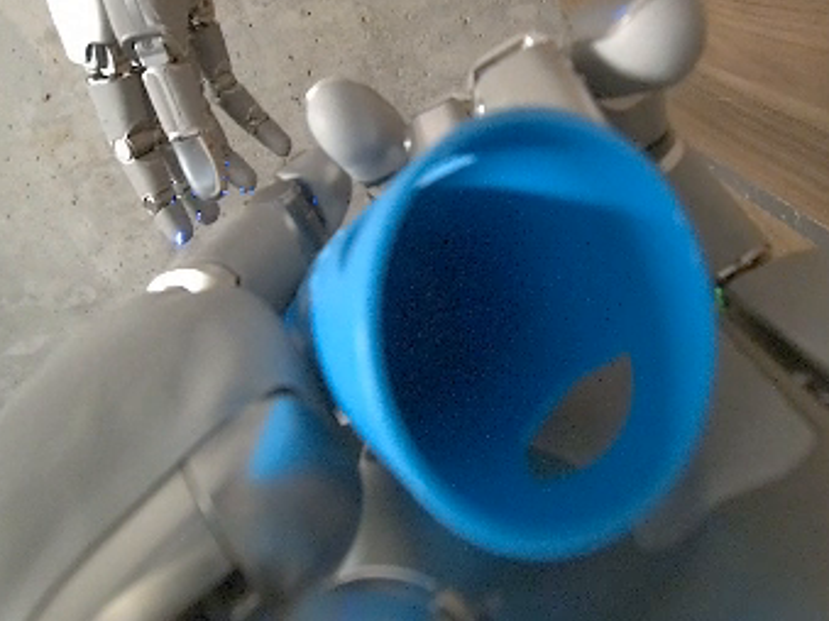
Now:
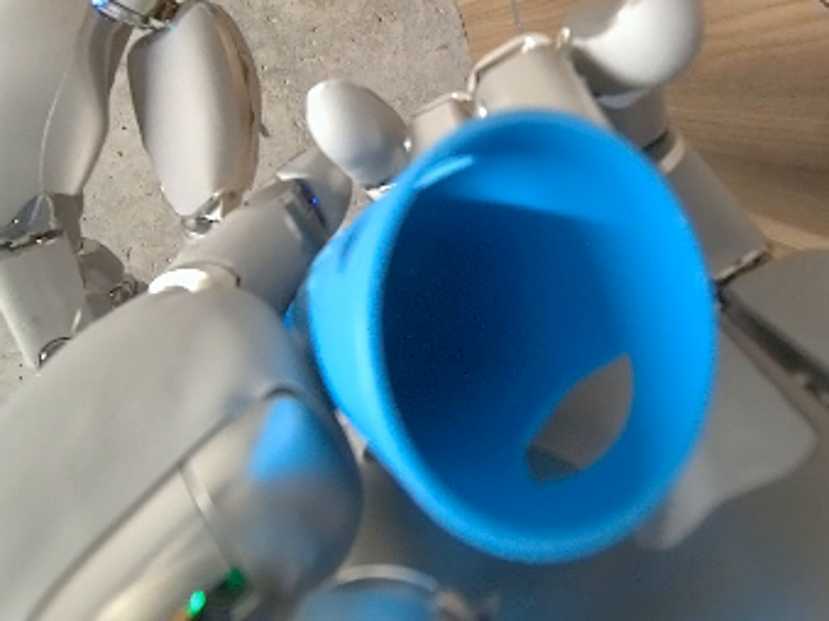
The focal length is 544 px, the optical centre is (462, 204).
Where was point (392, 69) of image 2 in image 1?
out of view
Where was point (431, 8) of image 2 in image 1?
out of view
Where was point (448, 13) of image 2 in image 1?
out of view
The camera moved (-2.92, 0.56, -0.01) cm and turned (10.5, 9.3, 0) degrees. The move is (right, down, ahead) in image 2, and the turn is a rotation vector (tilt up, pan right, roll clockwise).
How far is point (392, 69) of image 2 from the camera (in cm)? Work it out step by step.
Match in image 1: out of view, so can't triangulate
Estimated depth ~ 79.0 cm
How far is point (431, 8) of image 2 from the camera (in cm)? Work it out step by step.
Match in image 1: out of view, so can't triangulate
Estimated depth ~ 78.8 cm
